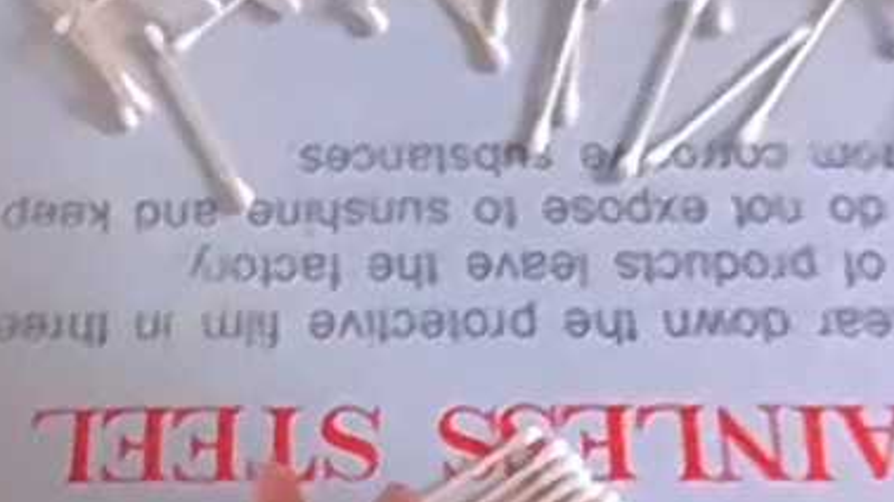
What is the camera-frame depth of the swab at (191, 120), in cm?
44.6
